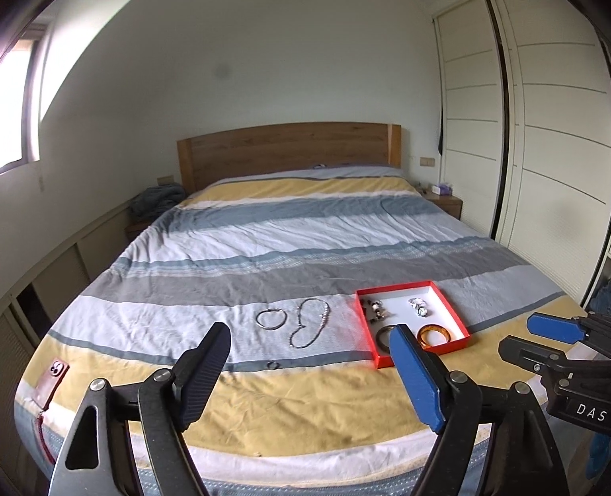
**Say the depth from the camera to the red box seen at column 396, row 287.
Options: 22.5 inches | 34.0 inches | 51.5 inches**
22.5 inches

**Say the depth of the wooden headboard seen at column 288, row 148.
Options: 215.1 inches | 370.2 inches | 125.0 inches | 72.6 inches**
72.6 inches

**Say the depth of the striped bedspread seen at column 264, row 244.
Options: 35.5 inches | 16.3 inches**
35.5 inches

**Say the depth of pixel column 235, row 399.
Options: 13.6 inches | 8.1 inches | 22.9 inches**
13.6 inches

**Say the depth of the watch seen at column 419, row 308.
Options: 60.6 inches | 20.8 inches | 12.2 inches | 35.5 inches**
20.8 inches

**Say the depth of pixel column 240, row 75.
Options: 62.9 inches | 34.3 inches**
62.9 inches

